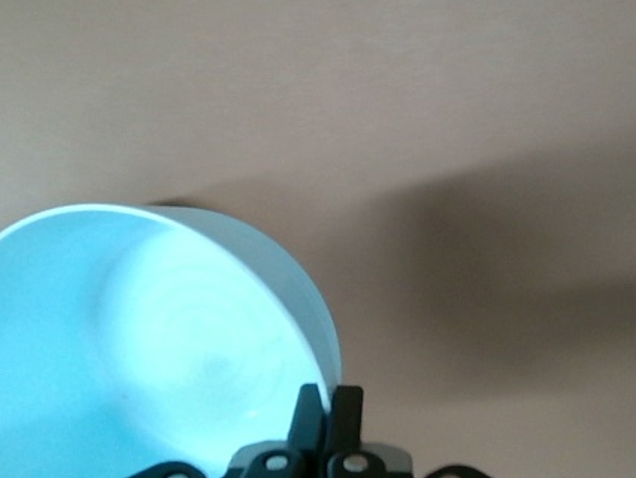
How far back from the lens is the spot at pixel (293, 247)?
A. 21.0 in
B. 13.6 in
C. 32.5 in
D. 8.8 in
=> B
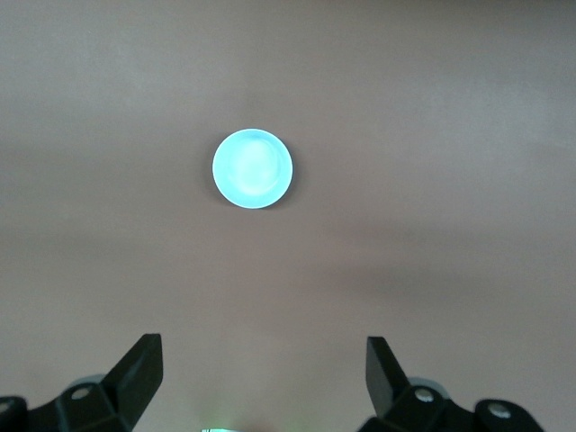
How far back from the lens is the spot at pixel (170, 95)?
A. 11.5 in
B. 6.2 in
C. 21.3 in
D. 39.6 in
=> C
